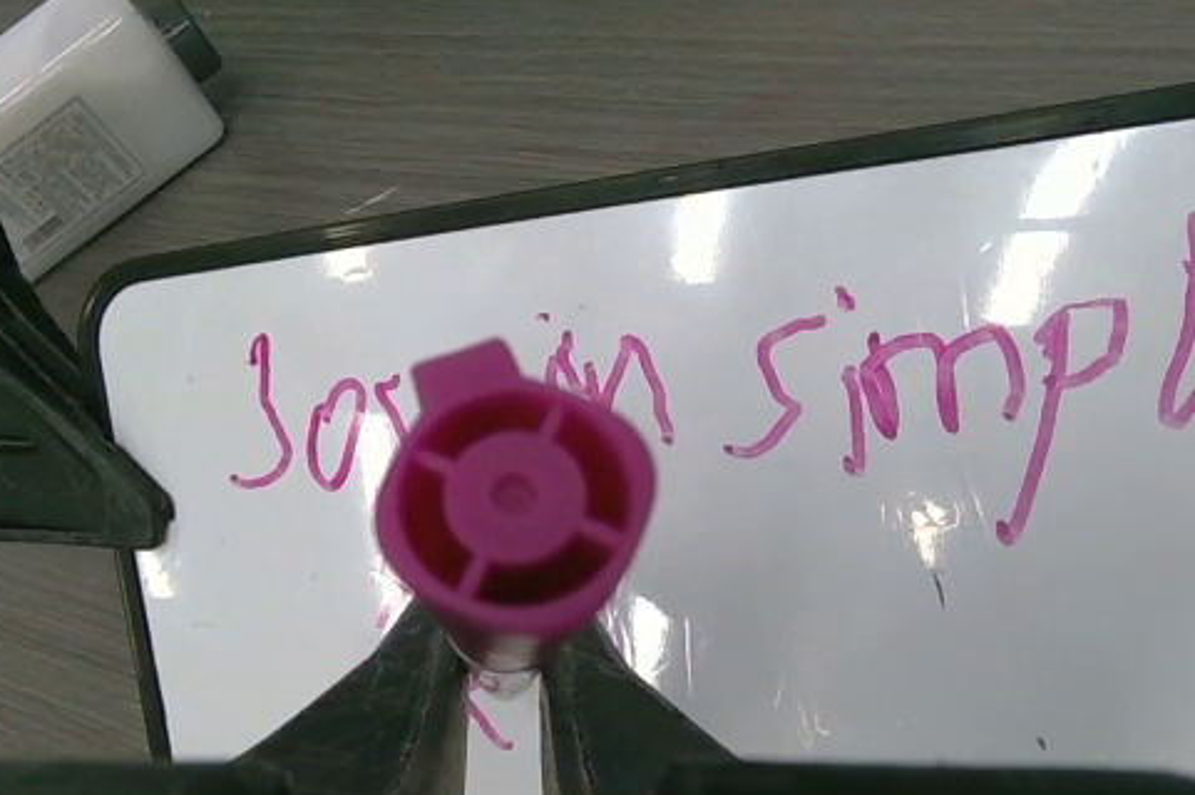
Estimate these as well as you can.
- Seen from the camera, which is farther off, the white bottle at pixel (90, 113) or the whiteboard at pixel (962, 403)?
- I'd go with the white bottle.
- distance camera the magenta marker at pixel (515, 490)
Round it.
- Looks like 6 cm.
